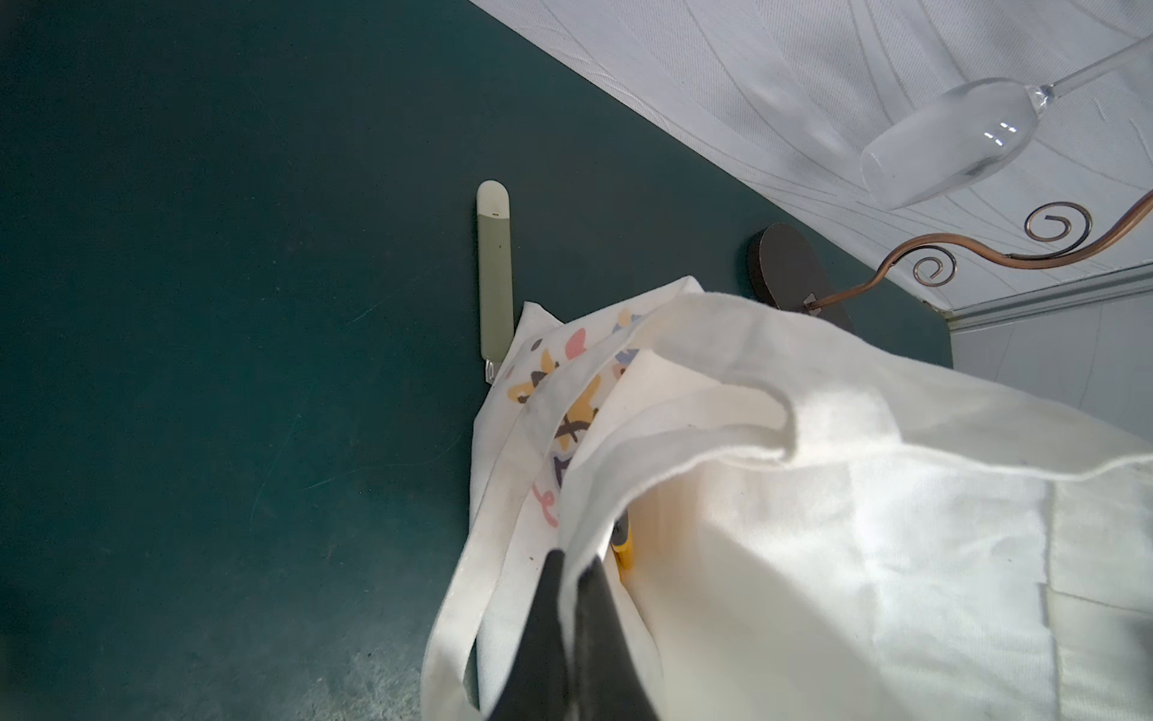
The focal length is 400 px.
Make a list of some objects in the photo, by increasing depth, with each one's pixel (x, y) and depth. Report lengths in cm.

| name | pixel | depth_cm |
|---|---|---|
| clear wine glass | [971, 131] | 28.7 |
| green handled utensil | [493, 206] | 35.1 |
| copper metal glass holder | [785, 273] | 49.0 |

